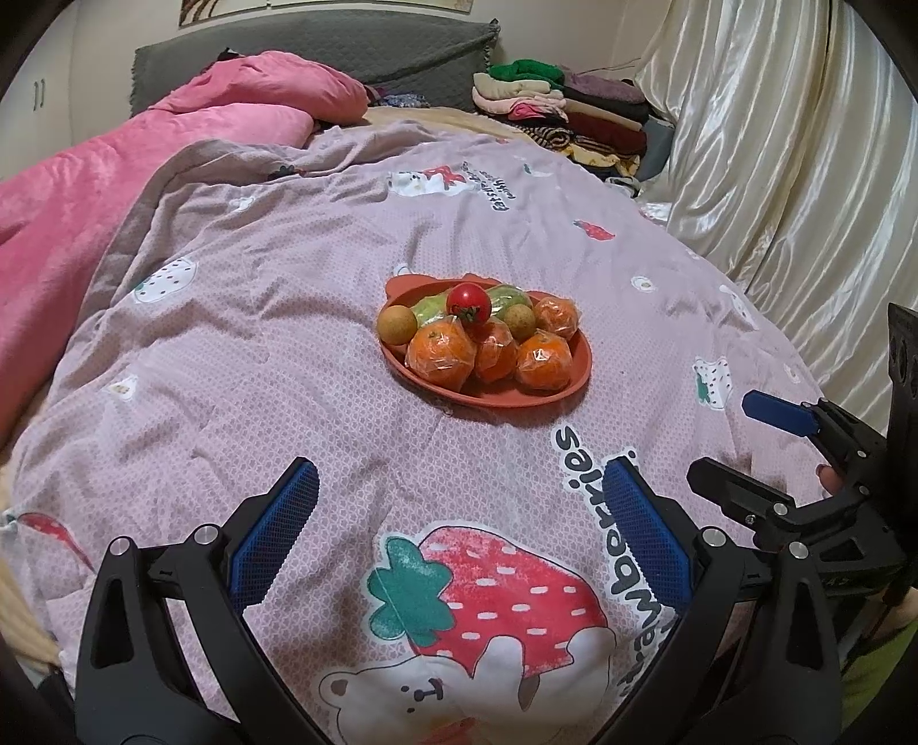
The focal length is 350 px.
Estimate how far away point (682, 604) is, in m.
0.052
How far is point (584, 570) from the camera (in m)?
0.159
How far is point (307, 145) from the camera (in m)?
0.628
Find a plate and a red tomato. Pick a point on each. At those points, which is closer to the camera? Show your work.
Plate: at (574, 373), depth ≈ 24.7 cm
Red tomato: at (469, 301), depth ≈ 21.1 cm
Compare the depths: 21.1 < 24.7
Closer: red tomato
